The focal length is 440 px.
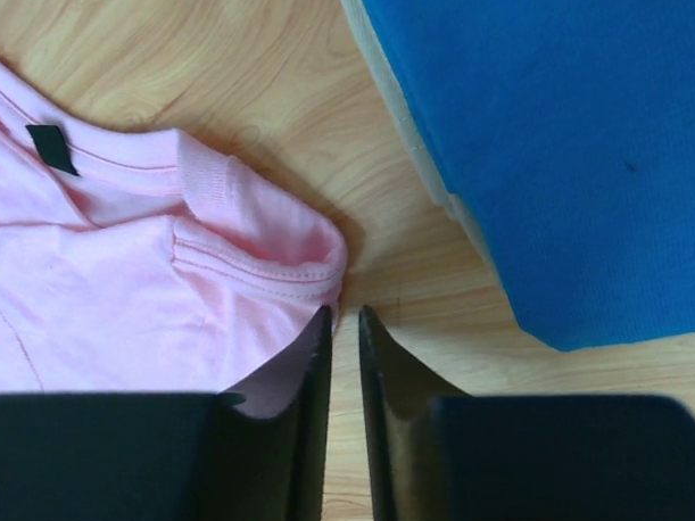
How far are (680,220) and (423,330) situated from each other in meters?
0.09

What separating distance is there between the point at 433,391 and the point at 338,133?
0.08 metres

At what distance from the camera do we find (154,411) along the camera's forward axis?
34 millimetres

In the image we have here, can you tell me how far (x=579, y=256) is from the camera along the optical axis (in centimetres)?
7.2

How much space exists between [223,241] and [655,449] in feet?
0.44

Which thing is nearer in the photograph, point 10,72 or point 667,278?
point 667,278

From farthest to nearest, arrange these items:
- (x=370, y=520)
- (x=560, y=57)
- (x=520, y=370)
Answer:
1. (x=370, y=520)
2. (x=520, y=370)
3. (x=560, y=57)

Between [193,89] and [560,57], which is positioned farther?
[193,89]

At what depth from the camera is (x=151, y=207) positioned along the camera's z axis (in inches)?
6.61

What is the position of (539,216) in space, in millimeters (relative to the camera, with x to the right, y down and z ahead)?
(32, -7, 72)

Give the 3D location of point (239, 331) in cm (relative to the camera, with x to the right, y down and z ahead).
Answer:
(-4.1, 2.7, 16.6)

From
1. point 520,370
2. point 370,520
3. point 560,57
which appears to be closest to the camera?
point 560,57

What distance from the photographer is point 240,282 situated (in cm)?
15.1

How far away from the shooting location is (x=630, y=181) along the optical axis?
0.07 meters

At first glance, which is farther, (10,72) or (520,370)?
(10,72)

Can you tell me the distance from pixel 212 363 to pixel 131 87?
0.11 meters

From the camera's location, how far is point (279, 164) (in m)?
0.14

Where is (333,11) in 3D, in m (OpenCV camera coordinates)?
(-0.004, -0.066, 0.116)

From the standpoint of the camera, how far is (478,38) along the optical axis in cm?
6.7

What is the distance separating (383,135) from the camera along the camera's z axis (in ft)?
0.40

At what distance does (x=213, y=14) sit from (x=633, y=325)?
0.14 metres

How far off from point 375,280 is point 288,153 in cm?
4.9

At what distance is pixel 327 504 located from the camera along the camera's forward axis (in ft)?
0.65
